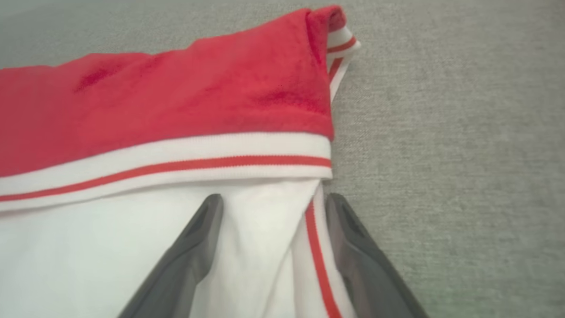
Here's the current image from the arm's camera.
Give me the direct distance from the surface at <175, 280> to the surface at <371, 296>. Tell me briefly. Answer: I'd say 2.0 inches.
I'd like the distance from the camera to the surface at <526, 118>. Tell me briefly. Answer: 4.1 inches or so.
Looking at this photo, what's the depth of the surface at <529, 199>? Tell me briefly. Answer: Roughly 3.5 inches.
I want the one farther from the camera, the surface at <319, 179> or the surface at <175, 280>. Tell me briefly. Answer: The surface at <319, 179> is the farther one.
